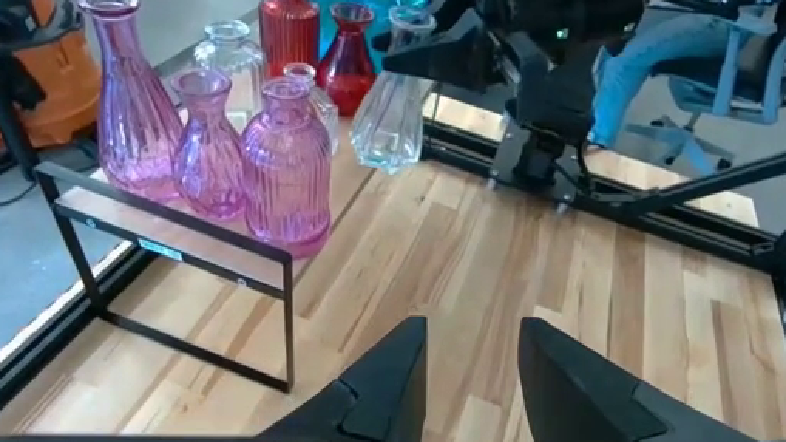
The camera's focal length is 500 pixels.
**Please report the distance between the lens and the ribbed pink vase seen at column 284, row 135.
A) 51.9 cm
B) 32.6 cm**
B

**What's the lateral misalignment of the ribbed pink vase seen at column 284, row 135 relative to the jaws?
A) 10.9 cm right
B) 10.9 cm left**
B

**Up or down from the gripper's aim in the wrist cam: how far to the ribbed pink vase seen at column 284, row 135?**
1.6 cm up.

